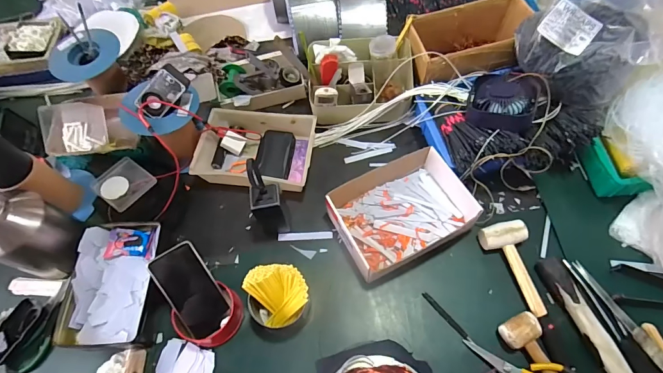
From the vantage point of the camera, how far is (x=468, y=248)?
68.7cm

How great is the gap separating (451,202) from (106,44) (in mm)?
838

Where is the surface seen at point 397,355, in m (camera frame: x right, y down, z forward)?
(0.112, 0.286, 0.596)

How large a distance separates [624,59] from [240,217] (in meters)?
0.78

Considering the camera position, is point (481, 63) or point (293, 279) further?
point (481, 63)

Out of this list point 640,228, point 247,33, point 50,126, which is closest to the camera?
point 640,228

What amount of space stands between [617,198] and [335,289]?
0.62 meters

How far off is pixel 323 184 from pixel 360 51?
1.059 feet

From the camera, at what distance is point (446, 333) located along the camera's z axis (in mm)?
622

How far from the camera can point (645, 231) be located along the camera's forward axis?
0.66 metres

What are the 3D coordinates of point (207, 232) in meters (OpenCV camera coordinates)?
(-0.259, 0.098, 0.750)

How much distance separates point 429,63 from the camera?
75.1 centimetres

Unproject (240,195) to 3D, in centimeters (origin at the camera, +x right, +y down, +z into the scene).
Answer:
(-19.5, 2.1, 77.0)

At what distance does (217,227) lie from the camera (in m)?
0.75

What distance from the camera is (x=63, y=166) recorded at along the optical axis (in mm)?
821

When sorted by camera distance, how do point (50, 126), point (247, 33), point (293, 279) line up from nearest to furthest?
point (293, 279) < point (50, 126) < point (247, 33)

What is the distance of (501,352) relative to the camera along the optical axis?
595mm

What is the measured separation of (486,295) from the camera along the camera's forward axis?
2.146ft

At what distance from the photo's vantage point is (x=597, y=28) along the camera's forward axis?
0.62 meters

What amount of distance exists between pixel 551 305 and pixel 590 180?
0.29 metres

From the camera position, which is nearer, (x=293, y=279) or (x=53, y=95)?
(x=293, y=279)

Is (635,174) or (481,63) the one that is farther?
(481,63)

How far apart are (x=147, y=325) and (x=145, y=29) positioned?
2.595ft
